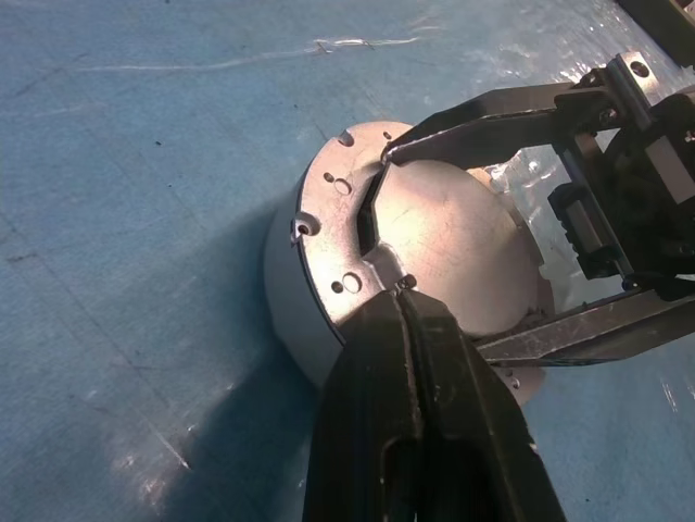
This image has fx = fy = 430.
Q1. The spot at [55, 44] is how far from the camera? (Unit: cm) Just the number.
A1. 13.1

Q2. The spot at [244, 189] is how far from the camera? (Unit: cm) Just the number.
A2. 14.2

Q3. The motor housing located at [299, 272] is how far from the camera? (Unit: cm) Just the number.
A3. 10.6

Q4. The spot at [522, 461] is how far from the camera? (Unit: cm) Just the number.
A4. 5.7

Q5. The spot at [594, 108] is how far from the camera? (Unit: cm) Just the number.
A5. 14.2

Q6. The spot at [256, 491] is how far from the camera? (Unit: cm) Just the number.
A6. 10.3

